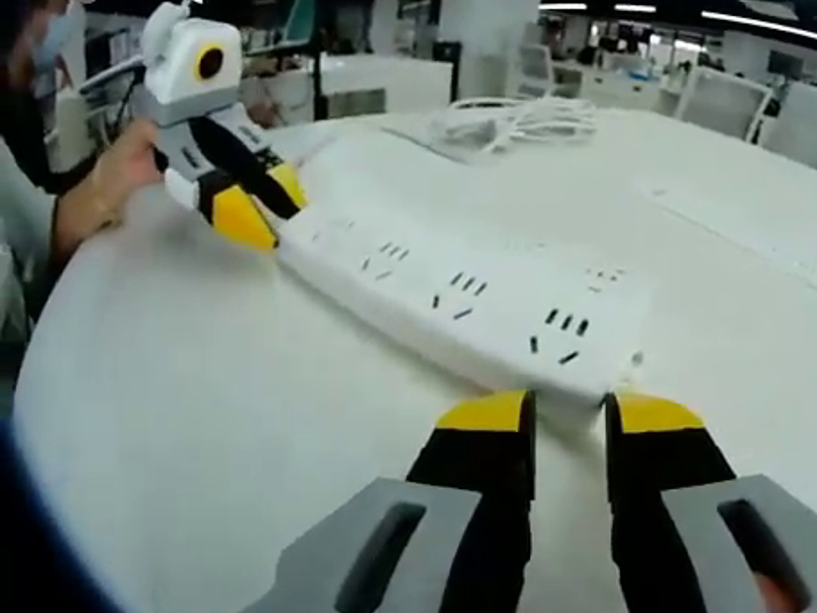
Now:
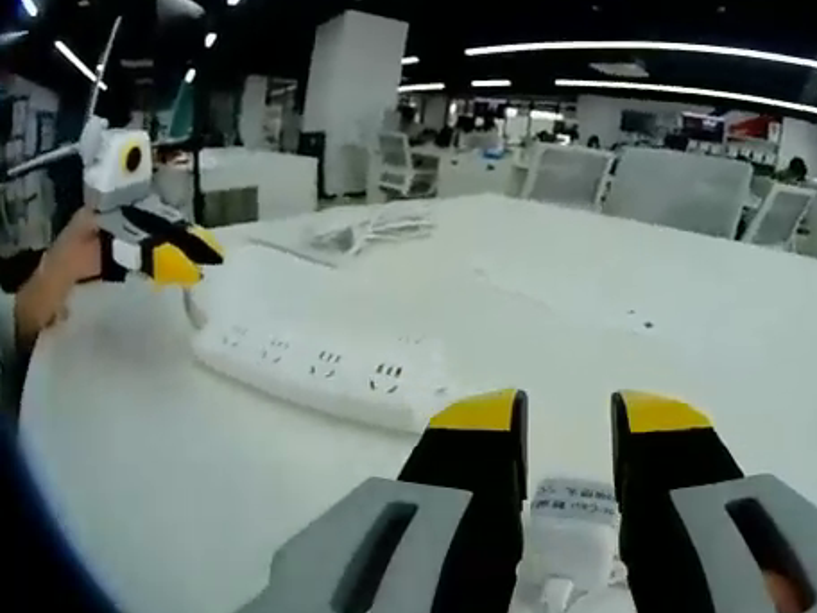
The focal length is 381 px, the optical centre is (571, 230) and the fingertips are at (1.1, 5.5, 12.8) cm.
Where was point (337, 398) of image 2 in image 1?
[466, 353]
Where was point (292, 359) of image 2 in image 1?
[408, 278]
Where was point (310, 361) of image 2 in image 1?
[436, 287]
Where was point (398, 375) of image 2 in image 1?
[582, 332]
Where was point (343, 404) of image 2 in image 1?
[471, 362]
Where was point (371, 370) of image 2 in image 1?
[537, 317]
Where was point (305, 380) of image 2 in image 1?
[423, 315]
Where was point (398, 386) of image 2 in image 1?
[580, 351]
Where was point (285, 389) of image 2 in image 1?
[390, 321]
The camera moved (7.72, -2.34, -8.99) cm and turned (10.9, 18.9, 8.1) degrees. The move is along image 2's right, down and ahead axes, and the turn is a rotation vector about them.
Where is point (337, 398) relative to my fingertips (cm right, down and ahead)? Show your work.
Match in image 1: (466, 353)
Lens distortion: too large to triangulate
Estimated depth ≈ 19.1 cm
Right of the camera ≈ -14.8 cm
Down from the camera ≈ 10.7 cm
From the fingertips = (right, down, depth) − fingertips = (-14.8, 10.7, 19.1) − (1.1, 5.5, 12.8) = (-15.9, 5.2, 6.3) cm
Would the fingertips close on that exact spot? no
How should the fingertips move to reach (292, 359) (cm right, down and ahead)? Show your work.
Match in image 1: (408, 278)
Lens distortion: too large to triangulate
Estimated depth ≈ 19.9 cm
Right of the camera ≈ -19.1 cm
Down from the camera ≈ 8.9 cm
From the fingertips = (right, down, depth) − fingertips = (-19.1, 8.9, 19.9) − (1.1, 5.5, 12.8) = (-20.2, 3.4, 7.1) cm
Would the fingertips close on that exact spot? no
